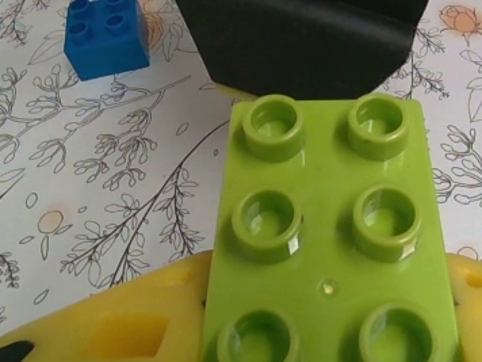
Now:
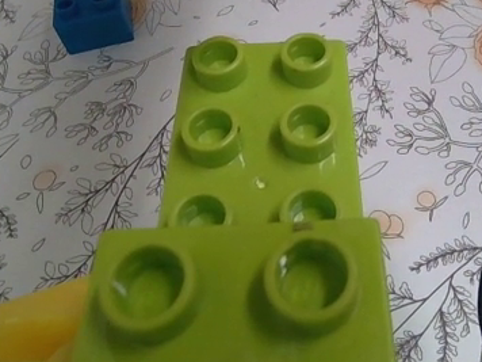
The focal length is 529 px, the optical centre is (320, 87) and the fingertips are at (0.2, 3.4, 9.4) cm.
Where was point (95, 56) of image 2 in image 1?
[108, 83]
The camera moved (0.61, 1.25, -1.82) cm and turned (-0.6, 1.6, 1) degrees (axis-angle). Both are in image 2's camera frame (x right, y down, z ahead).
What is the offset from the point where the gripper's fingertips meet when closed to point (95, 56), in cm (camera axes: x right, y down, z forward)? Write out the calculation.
In image 1: (108, 83)
Lens distortion: small
Without the rotation = (108, 83) rotated by (0.6, -1.6, -1) degrees = (91, 81)
Parallax in y = 81 - 56 = 25 px
Pixels from centre = 81 - 87 = -6 px
Depth = (focal length × move down - pixels from centre × move ahead) / parallax = (529 × 1.25 - (-6) × (-1.82)) / 25 = (661.25 - 10.92) / 25 = 650.33 / 25 = 26.0 cm
Right of the camera = (x - centre x) × depth / focal length = (95 - 320) × 26.0 / 529 = -11.1 cm
Down from the camera = (y - centre y) × depth / focal length = (56 - 87) × 26.0 / 529 = -1.5 cm
From the fingertips = (right, down, depth) - fingertips = (-11.1, -1.5, 26.0) - (0.2, 3.4, 9.4) = (-11.3, -4.9, 16.6) cm
Between the fingers? no
